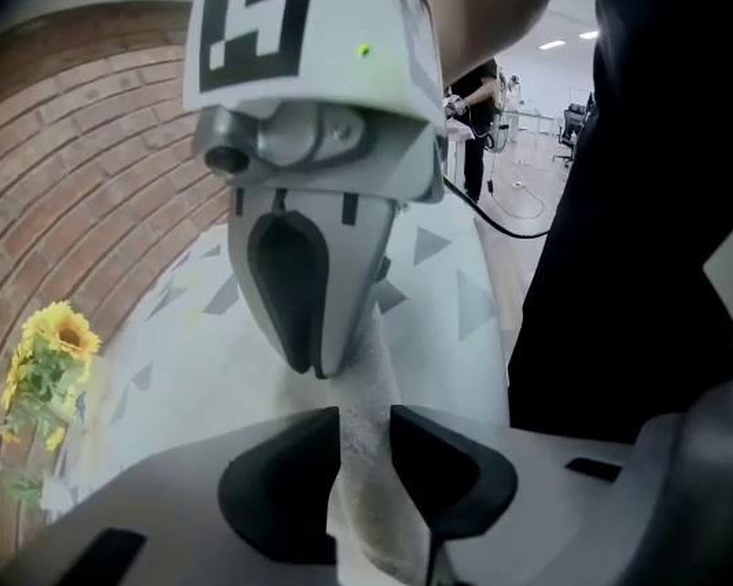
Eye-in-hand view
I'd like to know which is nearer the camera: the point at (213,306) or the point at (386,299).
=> The point at (386,299).
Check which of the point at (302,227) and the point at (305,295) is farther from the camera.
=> The point at (305,295).
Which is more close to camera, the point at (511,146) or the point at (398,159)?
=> The point at (398,159).
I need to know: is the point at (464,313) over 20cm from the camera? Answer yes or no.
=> No.
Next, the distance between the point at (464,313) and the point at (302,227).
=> Around 13.6cm.
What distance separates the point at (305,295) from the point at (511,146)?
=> Around 507.3cm.
